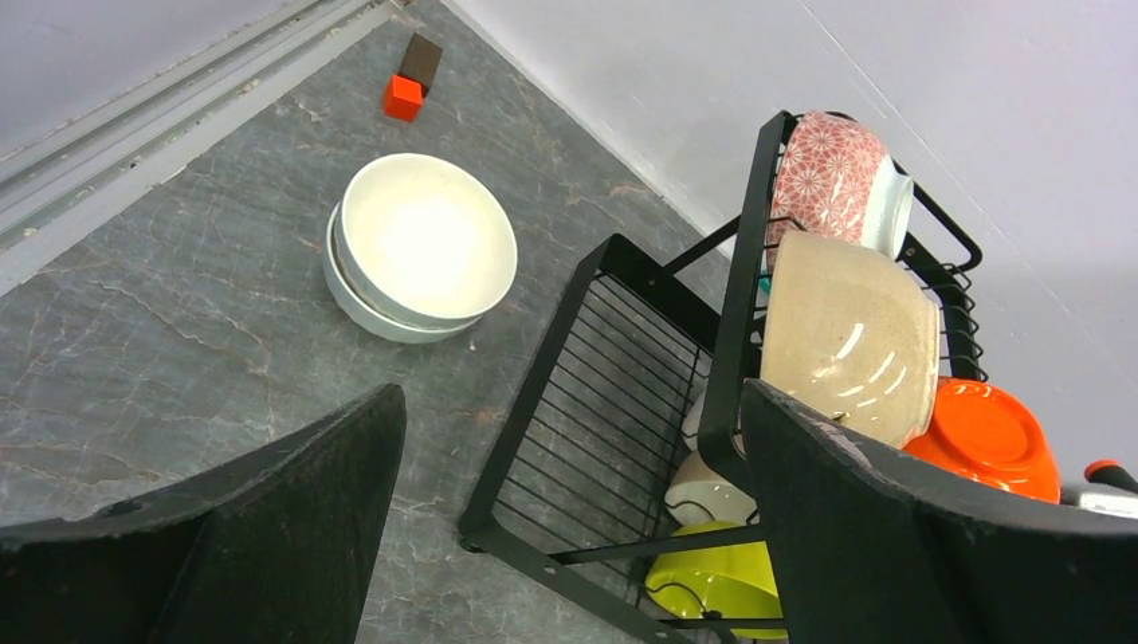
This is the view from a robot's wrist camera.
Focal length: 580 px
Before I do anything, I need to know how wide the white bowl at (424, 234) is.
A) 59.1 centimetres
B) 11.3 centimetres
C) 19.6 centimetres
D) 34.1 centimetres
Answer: B
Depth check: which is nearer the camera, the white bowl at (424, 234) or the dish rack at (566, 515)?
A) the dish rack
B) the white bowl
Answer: B
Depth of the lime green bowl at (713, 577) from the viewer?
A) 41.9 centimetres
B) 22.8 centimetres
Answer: A
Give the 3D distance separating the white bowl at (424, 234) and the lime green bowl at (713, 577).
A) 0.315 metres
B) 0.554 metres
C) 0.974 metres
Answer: A
